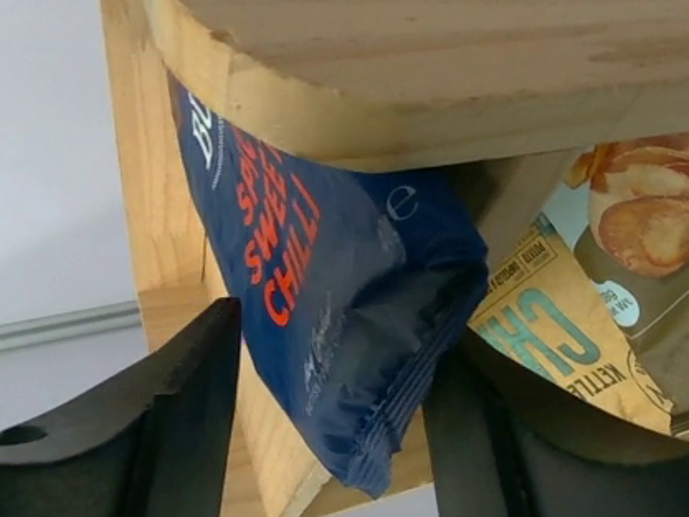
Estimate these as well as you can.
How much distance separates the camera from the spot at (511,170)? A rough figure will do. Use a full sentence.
The distance between the lens and the spot at (511,170) is 11 cm.

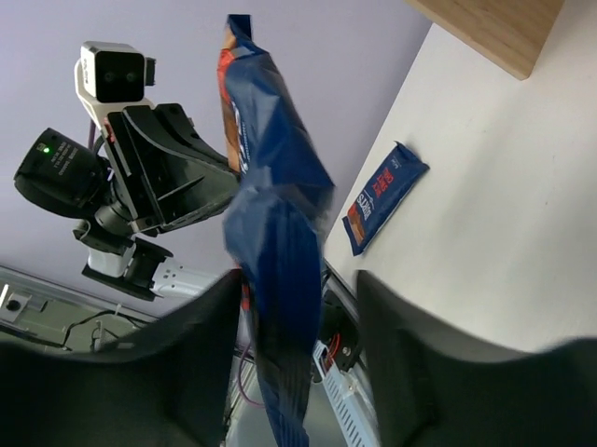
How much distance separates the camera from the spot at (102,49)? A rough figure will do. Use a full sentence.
The distance between the lens and the spot at (102,49) is 28 cm.

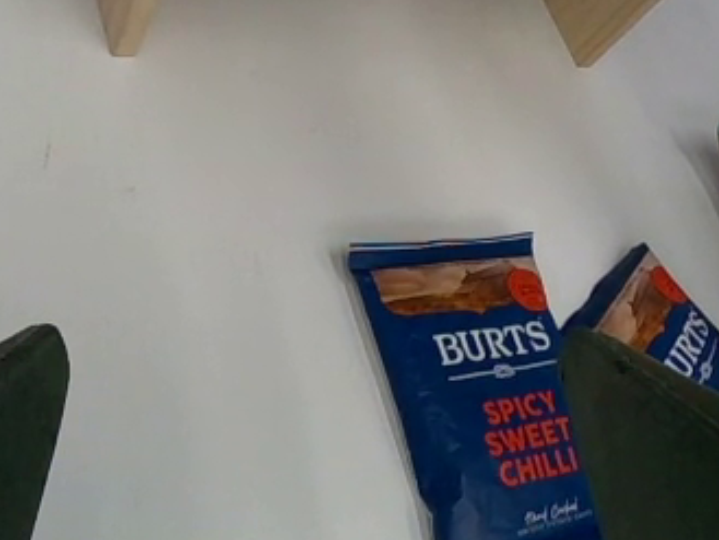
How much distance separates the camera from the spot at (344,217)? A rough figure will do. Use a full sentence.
The distance between the lens and the spot at (344,217) is 52 cm.

